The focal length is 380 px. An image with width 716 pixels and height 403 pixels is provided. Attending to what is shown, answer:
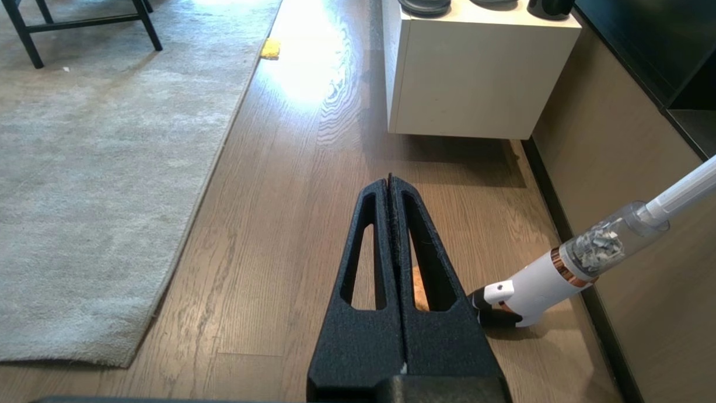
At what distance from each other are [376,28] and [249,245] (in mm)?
1187

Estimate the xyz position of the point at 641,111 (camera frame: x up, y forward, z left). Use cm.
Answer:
(16.3, 68.0, -51.5)

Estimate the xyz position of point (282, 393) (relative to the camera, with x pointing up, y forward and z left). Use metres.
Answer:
(-0.342, 0.661, 0.134)

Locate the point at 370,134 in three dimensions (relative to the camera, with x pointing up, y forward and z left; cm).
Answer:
(20.5, 115.3, -3.8)

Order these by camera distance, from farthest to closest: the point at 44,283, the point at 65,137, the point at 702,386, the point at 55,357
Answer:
the point at 65,137 > the point at 44,283 > the point at 55,357 > the point at 702,386

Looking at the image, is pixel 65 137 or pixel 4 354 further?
pixel 65 137

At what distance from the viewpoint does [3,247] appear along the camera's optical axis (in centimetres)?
82.5

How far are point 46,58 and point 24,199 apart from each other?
0.72 meters

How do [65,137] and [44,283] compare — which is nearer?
[44,283]

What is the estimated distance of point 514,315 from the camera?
700mm

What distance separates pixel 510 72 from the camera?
855 millimetres

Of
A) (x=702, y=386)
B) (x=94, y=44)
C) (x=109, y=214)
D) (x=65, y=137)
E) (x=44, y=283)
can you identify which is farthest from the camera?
(x=94, y=44)

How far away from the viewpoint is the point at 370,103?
4.137 feet

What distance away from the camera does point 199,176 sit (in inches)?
39.17

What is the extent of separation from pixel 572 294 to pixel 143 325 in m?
0.79

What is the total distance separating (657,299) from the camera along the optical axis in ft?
2.08

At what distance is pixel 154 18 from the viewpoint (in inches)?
62.67

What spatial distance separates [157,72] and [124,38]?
1.046 ft

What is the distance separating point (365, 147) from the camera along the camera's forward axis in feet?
3.64

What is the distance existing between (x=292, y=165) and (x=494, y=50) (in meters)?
0.58

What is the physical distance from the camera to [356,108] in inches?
48.68

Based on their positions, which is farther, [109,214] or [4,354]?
[109,214]

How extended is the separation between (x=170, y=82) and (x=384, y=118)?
74.4 centimetres
